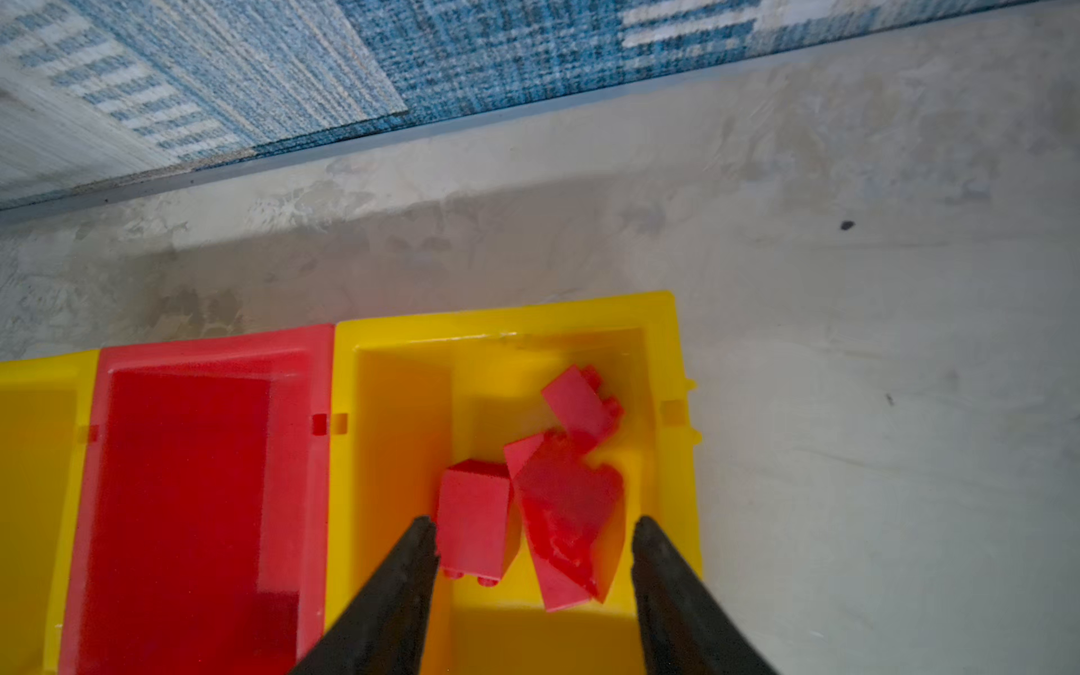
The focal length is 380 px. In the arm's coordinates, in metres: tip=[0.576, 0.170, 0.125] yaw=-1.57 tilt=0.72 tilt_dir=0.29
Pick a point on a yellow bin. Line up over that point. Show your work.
Yellow bin: at (440, 381)
Going straight down, the gripper lands at: (560, 508)
Gap right in the picture ≈ -0.063 m
Gap up in the picture ≈ 0.047 m
Picture right, in the arm's axes = (cos(yaw), sin(yaw)) = (cos(-1.57), sin(-1.57)) = (0.001, -1.000)
Picture up, in the arm's axes = (-sin(yaw), cos(yaw)) = (1.000, 0.001)
Move = gap right * picture right + gap up * picture up = -0.063 * (0.001, -1.000) + 0.047 * (1.000, 0.001) = (0.047, 0.063) m
Goal = tip + move = (0.576, 0.170) + (0.047, 0.063) = (0.623, 0.233) m
Length of the move = sqrt(0.047^2 + 0.063^2) = 0.079 m
Already lined up (within 0.02 m)? 0.079 >= 0.02, so no
